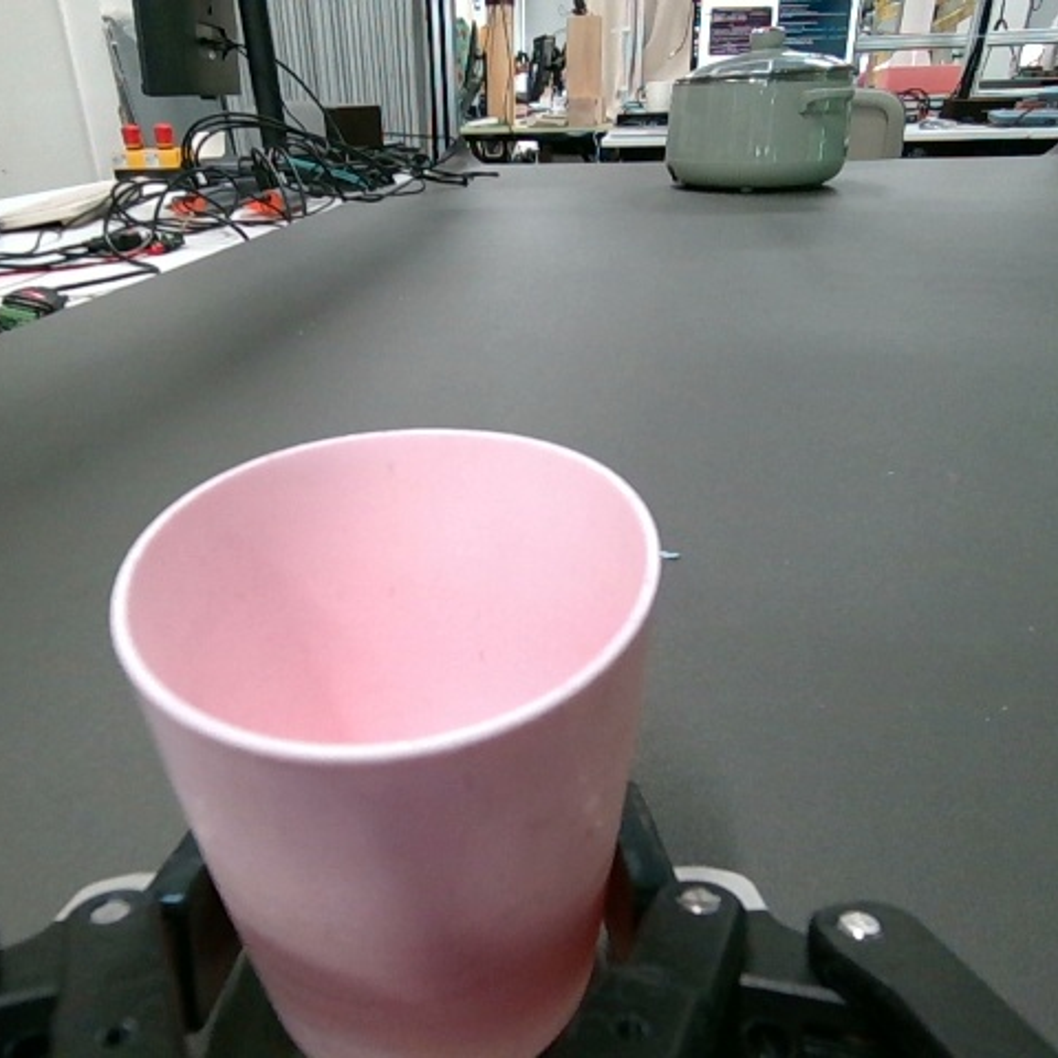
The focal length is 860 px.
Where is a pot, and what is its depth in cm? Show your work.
Position in the image: (757, 120)
Edge pixels: (674, 103), (847, 115)
Size in pixels = sqrt((847 - 674)**2 + (115 - 103)**2) = 173 px
True size ~ 22.5 cm
Depth = focal length * true size / size in pixels = 860 * 22.5 / 173 = 111.8 cm
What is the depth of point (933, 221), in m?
0.873
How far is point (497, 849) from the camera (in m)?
0.095
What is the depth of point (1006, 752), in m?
0.188
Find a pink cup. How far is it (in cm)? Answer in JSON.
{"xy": [380, 633], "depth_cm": 15.3}
